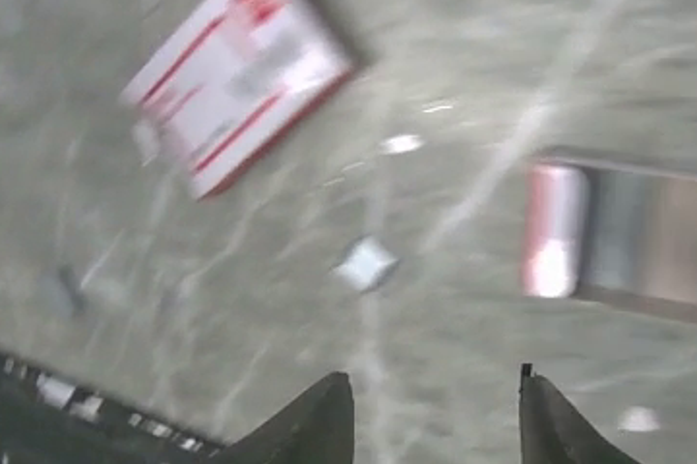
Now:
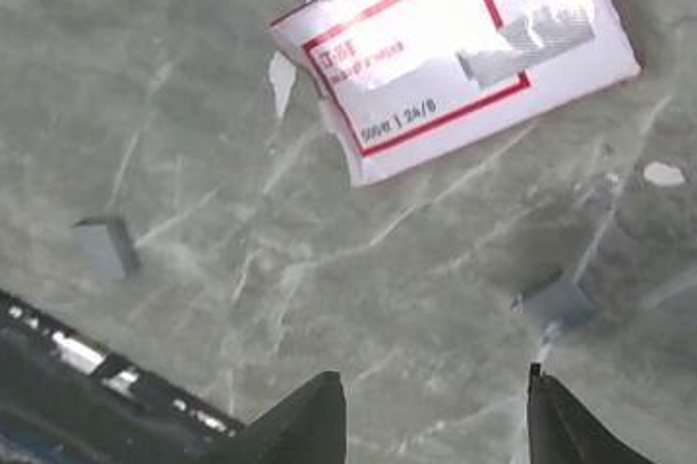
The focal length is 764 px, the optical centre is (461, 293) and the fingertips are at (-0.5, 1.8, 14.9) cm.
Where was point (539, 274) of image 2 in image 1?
[349, 243]
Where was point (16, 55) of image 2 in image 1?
out of view
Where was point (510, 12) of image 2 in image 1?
[256, 45]
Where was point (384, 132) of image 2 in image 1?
[204, 151]
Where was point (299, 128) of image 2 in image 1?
[165, 166]
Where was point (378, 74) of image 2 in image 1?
[190, 109]
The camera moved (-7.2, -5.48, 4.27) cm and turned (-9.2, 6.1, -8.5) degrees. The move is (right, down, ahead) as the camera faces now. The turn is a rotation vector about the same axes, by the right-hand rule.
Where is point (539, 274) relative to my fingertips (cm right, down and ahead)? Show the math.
In image 1: (349, 243)
Lens distortion: small
With the camera's turn undone = (349, 243) rotated by (9.2, -6.1, 8.5) degrees = (279, 92)
Shift in x = 279 - 539 = -260 px
Pixels from centre = 279 - 461 = -182 px
Depth = (focal length * move right - pixels from centre * move ahead) / shift = (764 * (-7.2) - (-182) * 4.27) / (-260) = (-5500.8 - (-777.14)) / (-260) = -4723.66 / (-260) = 18.2 cm
Right of the camera = (x - centre x) * depth / focal length = (539 - 461) * 18.2 / 764 = 1.9 cm
Down from the camera = (y - centre y) * depth / focal length = (274 - 293) * 18.2 / 764 = -0.5 cm
Offset = (right, down, depth) - fingertips = (1.9, -0.5, 18.2) - (-0.5, 1.8, 14.9) = (2.4, -2.3, 3.3) cm
Between the fingers? no
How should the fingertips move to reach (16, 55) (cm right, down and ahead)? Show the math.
In image 1: out of view, so can't triangulate
Depth ≈ 19.5 cm
Right of the camera ≈ -11.5 cm
Down from the camera ≈ -6.2 cm
Offset = (right, down, depth) - fingertips = (-11.5, -6.2, 19.5) - (-0.5, 1.8, 14.9) = (-11.0, -8.0, 4.6) cm
Between the fingers? no
